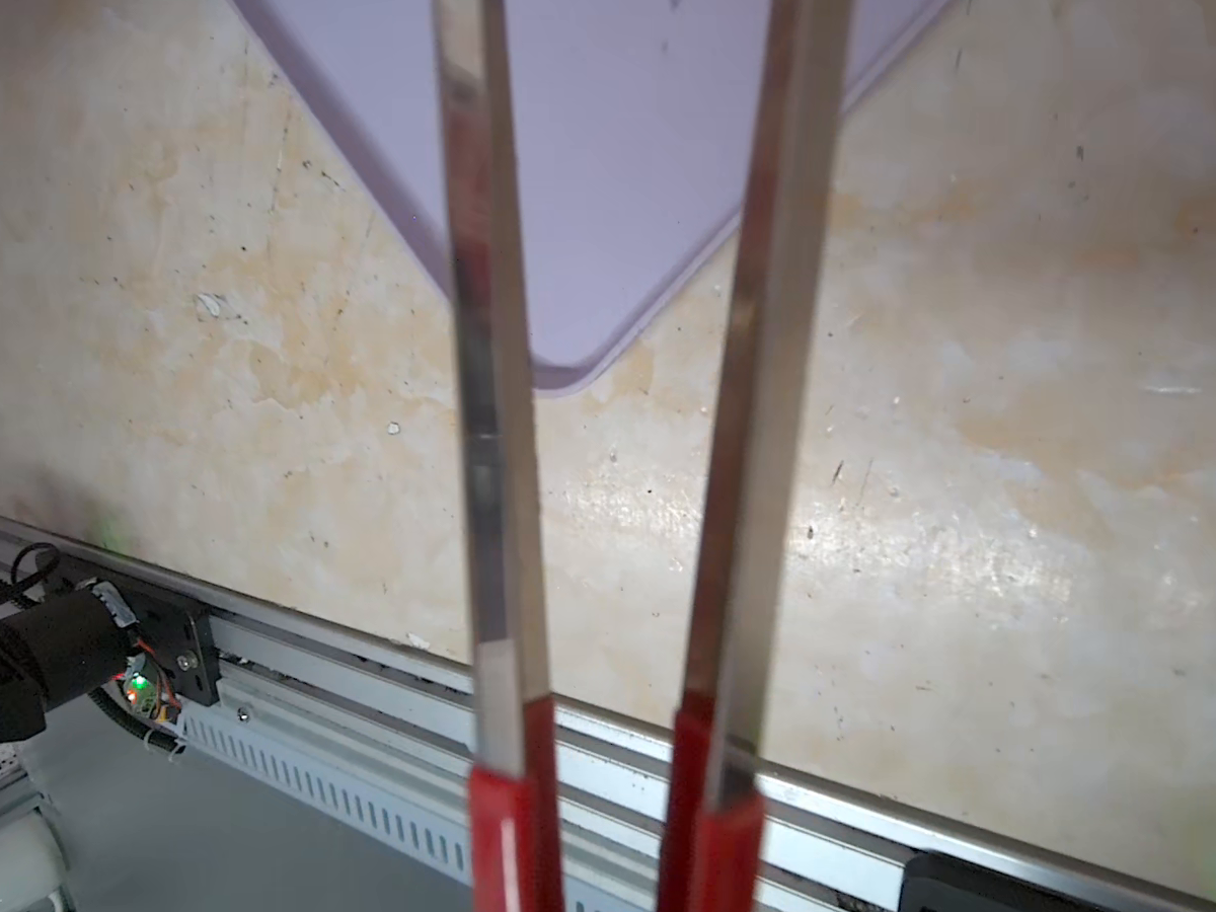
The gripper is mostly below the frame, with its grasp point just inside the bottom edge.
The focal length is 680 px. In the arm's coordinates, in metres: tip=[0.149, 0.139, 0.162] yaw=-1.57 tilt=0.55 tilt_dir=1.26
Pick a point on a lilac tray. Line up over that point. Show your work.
Lilac tray: pixel (636, 0)
Where the gripper would land: (831, 542)
Offset right in the picture ≈ -0.068 m
Offset up in the picture ≈ 0.150 m
Picture right, in the arm's axes = (cos(yaw), sin(yaw)) = (cos(-1.57), sin(-1.57)) = (0.001, -1.000)
Picture up, in the arm's axes = (-sin(yaw), cos(yaw)) = (1.000, 0.001)
Move = offset right × picture right + offset up × picture up = -0.068 × (0.001, -1.000) + 0.150 × (1.000, 0.001) = (0.150, 0.068) m
Target = tip + move = (0.149, 0.139) + (0.150, 0.068) = (0.299, 0.207) m
Distance to move = √(0.150² + 0.068²) = 0.165 m
Lined up to begin with (within 0.02 m)? 0.165 ≥ 0.02, so no
